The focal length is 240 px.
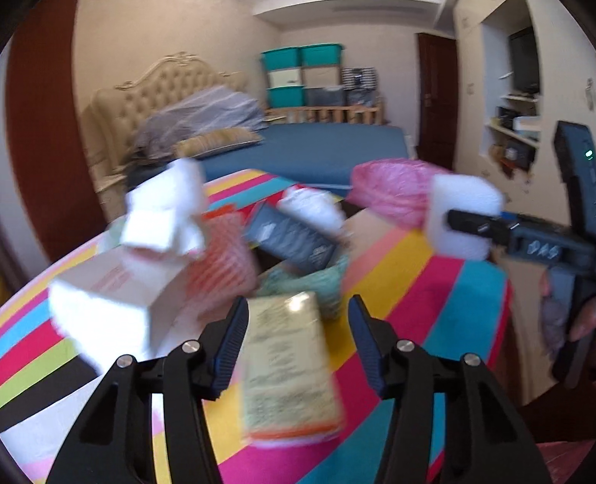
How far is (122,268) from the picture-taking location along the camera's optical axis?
11.7 cm

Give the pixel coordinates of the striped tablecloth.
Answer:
(426, 298)

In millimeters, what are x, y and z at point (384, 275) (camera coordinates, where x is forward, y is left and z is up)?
(234, -90, -35)

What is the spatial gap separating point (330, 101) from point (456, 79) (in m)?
2.041

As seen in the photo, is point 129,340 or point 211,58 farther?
point 211,58

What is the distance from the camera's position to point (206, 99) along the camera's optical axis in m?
1.626

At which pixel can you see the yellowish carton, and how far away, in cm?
(288, 370), 10.9 cm

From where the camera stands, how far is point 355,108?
9.008 feet

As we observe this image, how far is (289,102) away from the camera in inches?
121.00

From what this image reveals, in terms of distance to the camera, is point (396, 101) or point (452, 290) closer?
point (452, 290)

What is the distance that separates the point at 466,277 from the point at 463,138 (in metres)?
2.683

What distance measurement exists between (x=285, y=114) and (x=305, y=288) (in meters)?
3.589

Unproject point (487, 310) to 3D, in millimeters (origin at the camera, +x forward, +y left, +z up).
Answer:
(170, -185, -67)

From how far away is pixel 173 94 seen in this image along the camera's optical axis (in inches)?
65.75

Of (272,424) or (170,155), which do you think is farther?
(170,155)

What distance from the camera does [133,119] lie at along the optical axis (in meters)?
1.399

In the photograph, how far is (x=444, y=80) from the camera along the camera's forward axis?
2404mm

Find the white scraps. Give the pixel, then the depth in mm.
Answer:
(165,217), 141 mm

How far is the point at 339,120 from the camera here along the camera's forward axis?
2938 millimetres

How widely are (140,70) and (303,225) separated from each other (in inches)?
92.30
